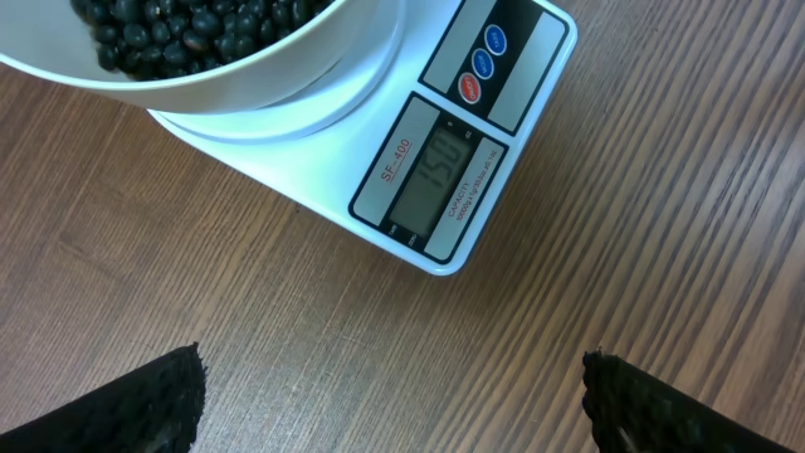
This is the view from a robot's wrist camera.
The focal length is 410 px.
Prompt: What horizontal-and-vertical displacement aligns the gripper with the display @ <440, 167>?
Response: right: 1.9 cm, up: 1.0 cm

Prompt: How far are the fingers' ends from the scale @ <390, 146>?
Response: 12.6 cm

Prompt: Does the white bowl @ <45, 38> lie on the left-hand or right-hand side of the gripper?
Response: left

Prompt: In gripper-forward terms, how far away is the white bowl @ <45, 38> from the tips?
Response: 9.4 cm

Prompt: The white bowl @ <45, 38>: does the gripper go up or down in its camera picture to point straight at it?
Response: up

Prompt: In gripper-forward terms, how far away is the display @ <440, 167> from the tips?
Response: 12.2 cm

